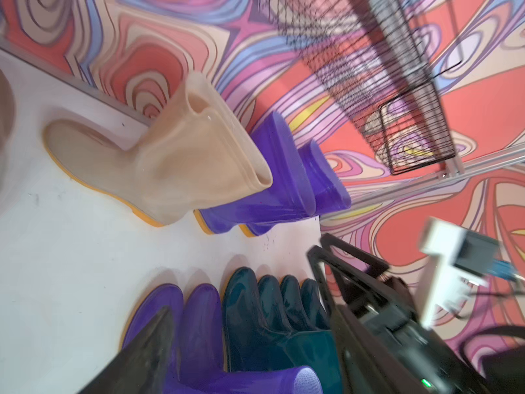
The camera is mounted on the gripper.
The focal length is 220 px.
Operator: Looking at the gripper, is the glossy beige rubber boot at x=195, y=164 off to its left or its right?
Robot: left
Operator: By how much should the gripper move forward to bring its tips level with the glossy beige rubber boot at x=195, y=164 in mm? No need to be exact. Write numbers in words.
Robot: two hundred twenty-four millimetres
